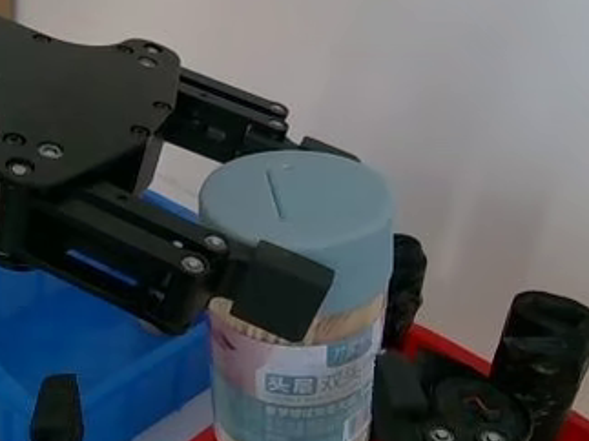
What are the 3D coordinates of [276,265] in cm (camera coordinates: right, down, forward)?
(-0.4, 0.9, 15.6)

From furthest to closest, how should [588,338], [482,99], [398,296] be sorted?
[482,99], [398,296], [588,338]

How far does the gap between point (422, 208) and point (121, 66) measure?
0.449 m

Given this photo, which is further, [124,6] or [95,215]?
[124,6]

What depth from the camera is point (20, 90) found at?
16.9 cm

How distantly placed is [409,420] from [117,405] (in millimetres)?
326

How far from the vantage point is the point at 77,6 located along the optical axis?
79.5cm

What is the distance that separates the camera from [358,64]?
1.997 feet

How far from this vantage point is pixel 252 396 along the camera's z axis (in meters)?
0.189

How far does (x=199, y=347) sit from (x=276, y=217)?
337 millimetres

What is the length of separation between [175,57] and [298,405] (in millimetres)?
106

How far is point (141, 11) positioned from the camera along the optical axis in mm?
739

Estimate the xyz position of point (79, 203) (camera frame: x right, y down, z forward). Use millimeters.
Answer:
(-46, -4, 151)

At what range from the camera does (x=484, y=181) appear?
57.6 centimetres

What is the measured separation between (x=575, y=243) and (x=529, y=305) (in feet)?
0.517

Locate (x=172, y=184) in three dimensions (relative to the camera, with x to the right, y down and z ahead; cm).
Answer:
(-13.6, -4.0, 78.7)

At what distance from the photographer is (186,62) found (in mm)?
724

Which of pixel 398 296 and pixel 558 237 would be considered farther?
pixel 558 237

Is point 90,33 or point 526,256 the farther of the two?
point 90,33

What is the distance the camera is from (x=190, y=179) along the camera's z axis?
773mm

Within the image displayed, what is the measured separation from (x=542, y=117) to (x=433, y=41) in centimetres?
10.0

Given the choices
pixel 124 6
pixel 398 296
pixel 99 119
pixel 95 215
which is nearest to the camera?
pixel 95 215

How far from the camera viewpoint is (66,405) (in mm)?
150
